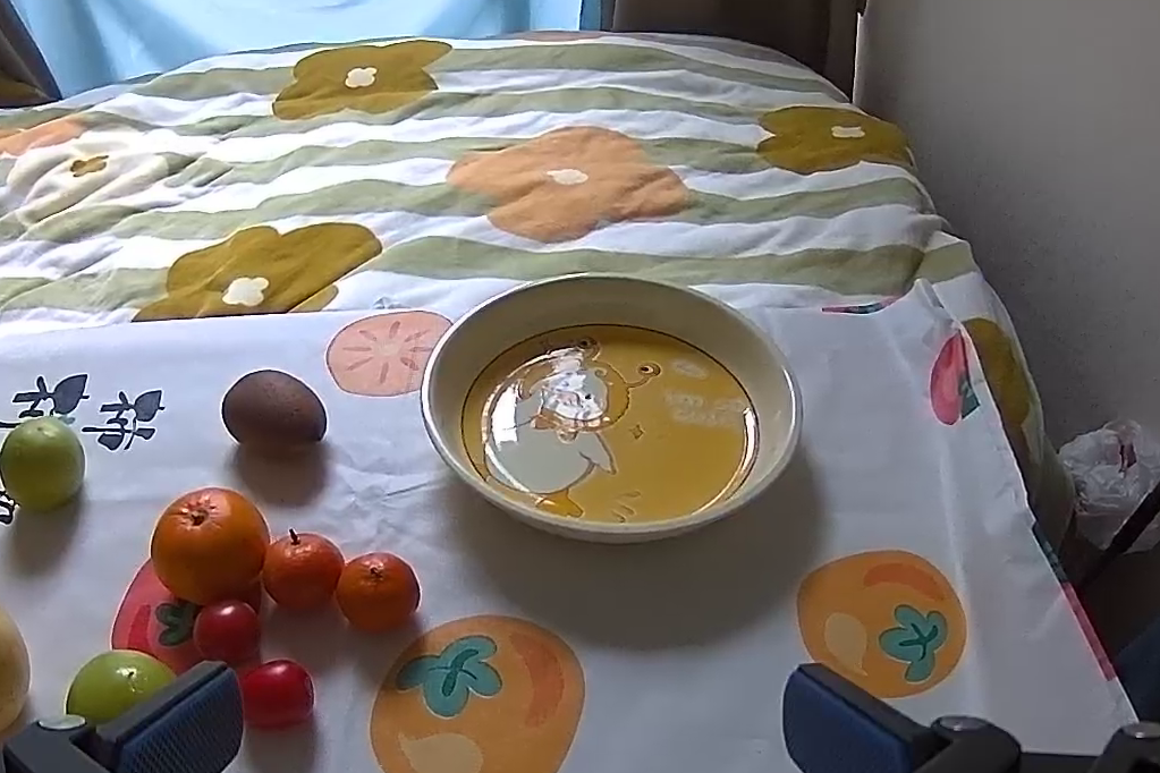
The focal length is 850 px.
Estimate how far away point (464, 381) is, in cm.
47.1
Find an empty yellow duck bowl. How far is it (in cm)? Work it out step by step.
Location: (775, 444)
Endpoints: (421, 389), (798, 431)
Size in pixels = sqrt((798 - 421)^2 + (431 - 389)^2) = 379 px
Real size: about 19.6 cm
Depth = focal length * real size / size in pixels = 850 * 19.6 / 379 = 44.0 cm
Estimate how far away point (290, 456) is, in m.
0.457
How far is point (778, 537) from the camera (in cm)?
40.9
